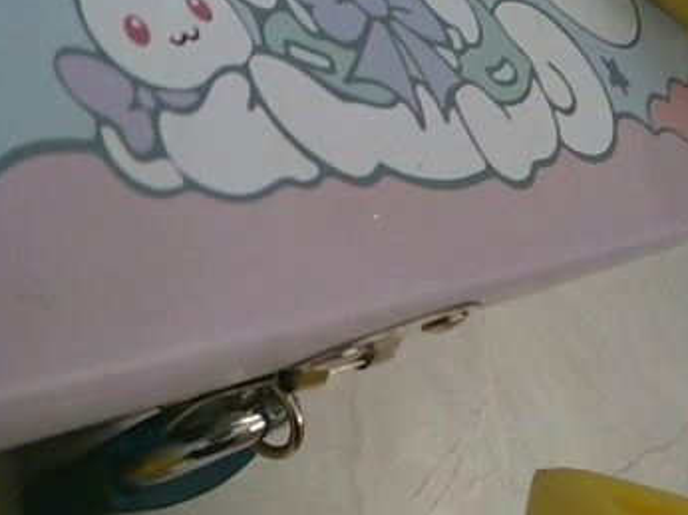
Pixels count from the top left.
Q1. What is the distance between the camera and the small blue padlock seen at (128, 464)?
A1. 3.6 in

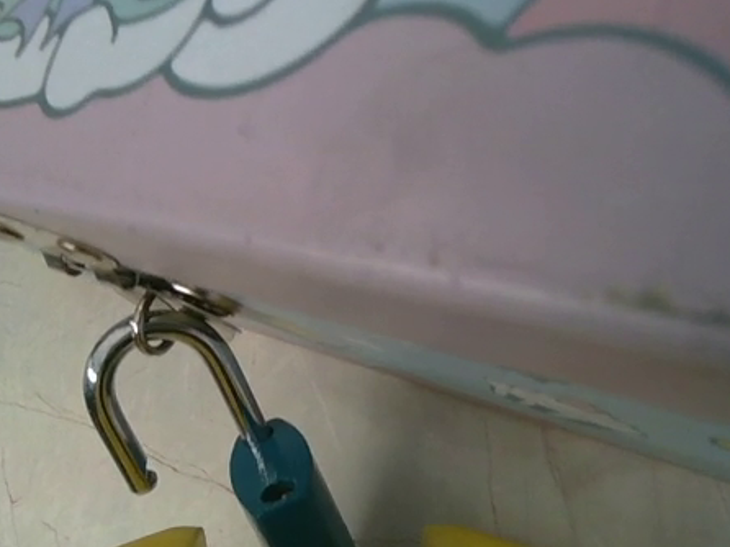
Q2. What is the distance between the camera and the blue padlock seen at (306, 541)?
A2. 3.1 in

